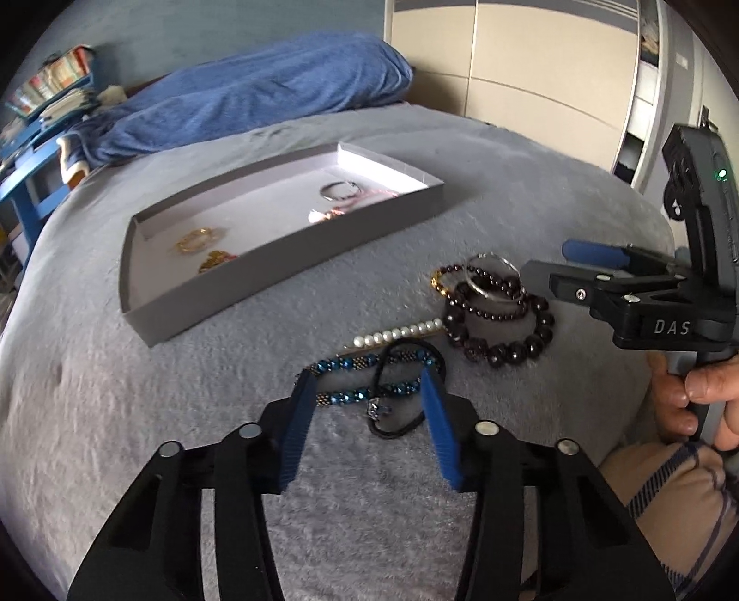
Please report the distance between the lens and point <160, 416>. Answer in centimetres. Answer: 12.2
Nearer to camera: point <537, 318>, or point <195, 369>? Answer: point <195, 369>
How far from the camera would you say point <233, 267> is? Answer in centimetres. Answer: 16.3
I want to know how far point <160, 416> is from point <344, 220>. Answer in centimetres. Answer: 17.9
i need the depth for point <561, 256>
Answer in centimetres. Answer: 23.2
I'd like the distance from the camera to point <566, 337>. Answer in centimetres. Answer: 16.5
